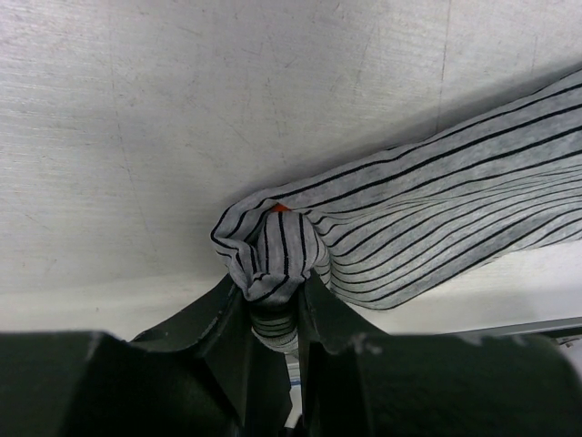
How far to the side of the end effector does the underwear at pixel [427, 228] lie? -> right: 0.062 m
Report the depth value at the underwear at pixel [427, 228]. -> ~0.147 m
